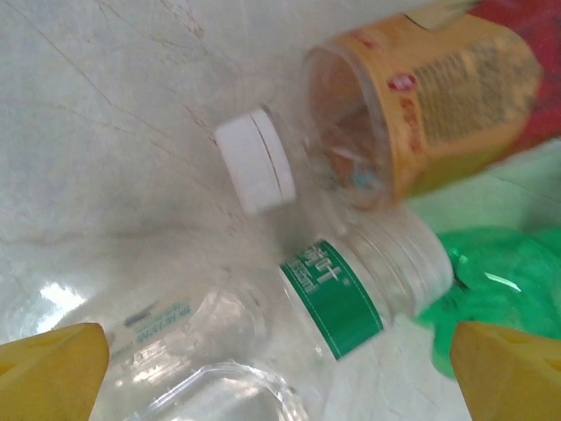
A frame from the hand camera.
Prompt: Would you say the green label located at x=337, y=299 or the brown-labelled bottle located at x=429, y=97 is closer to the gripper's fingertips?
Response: the green label

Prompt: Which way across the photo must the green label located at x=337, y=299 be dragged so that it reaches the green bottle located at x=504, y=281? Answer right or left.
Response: right

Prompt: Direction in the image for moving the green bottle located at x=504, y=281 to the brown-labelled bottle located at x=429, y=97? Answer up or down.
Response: up

